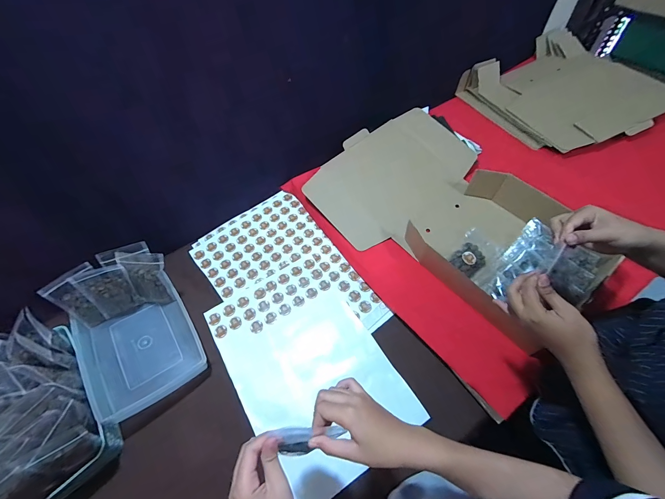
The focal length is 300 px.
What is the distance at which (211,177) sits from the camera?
873mm

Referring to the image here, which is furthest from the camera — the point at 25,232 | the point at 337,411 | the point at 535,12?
the point at 535,12

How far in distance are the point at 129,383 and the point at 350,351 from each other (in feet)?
1.594

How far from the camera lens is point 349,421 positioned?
1.100 feet

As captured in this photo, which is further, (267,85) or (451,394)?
(267,85)

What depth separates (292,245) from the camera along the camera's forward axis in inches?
33.53

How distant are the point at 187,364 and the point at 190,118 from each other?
2.029ft

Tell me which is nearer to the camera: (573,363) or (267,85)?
(573,363)

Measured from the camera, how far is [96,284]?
665 millimetres

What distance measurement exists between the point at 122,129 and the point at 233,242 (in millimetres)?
375

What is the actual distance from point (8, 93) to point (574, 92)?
1.710 m

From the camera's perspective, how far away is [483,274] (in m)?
0.727

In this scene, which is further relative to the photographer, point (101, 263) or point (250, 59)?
point (250, 59)

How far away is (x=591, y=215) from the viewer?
1.537 feet

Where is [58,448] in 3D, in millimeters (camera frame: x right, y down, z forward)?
(-459, 333, 505)

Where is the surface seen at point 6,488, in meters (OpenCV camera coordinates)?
(-0.508, 0.373, 0.470)

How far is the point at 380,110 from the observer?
1164 millimetres

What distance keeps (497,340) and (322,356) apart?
387 millimetres

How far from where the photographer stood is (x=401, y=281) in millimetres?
755

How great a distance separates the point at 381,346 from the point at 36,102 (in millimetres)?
878

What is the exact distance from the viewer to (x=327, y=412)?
13.94 inches

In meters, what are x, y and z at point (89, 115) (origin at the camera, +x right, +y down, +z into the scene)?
(-0.543, -0.299, 0.675)

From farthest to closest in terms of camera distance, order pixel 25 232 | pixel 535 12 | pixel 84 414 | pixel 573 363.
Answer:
pixel 535 12 > pixel 25 232 > pixel 84 414 > pixel 573 363
